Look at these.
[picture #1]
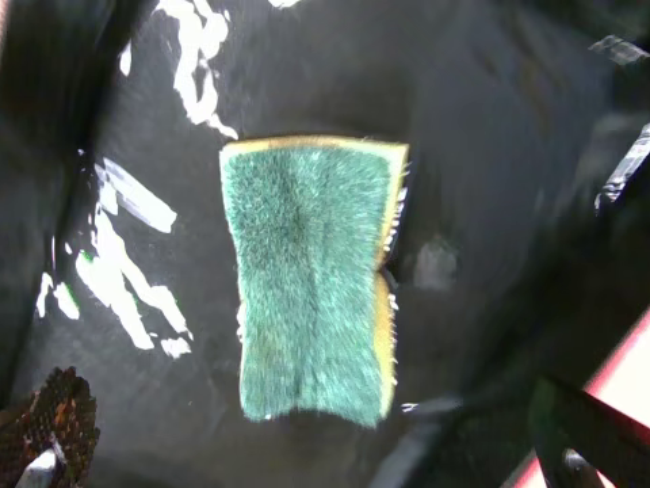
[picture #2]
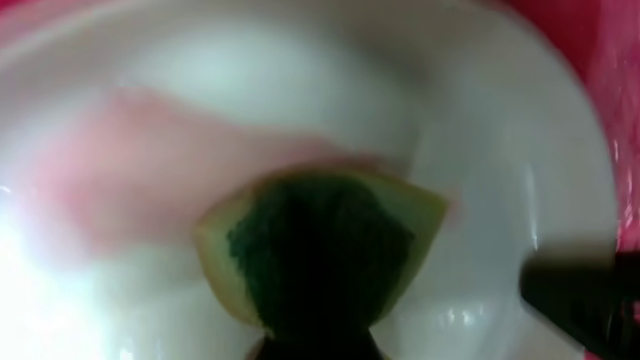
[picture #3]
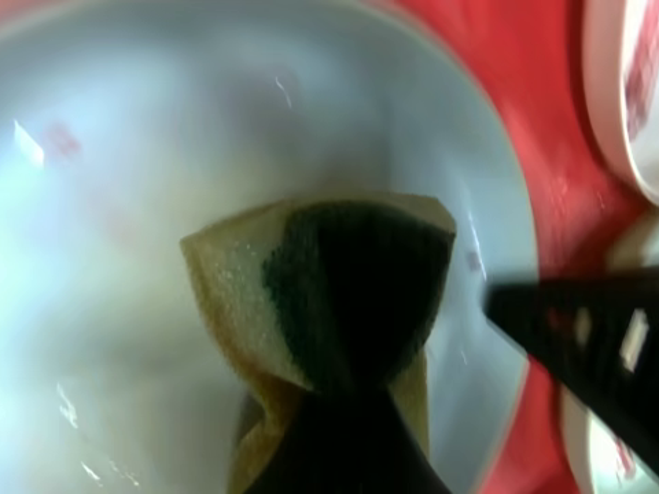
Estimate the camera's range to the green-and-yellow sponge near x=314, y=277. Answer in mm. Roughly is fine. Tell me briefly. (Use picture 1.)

133 millimeters or so.

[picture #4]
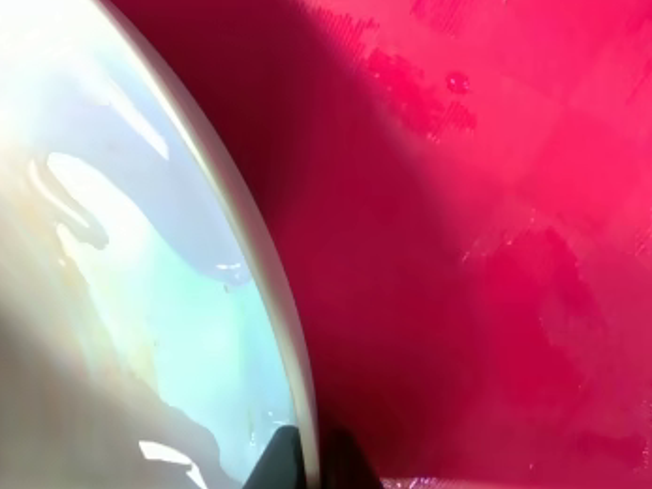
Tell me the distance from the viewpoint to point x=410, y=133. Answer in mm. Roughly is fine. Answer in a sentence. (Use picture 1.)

It's 146 millimeters away.

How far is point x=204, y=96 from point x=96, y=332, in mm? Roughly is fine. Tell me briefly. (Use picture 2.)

Somewhere around 58 millimeters.

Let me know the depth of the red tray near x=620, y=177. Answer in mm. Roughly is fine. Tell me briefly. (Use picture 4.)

Depth: 78 millimeters.

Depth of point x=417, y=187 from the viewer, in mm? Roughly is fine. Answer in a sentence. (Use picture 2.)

The depth is 100 millimeters.

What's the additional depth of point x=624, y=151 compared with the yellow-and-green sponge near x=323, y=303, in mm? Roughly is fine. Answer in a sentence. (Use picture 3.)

Point x=624, y=151 is 86 millimeters farther back.

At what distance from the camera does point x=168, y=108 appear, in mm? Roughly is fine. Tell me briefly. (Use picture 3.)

Close to 99 millimeters.

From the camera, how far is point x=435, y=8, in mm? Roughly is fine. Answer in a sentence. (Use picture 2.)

I'd estimate 86 millimeters.

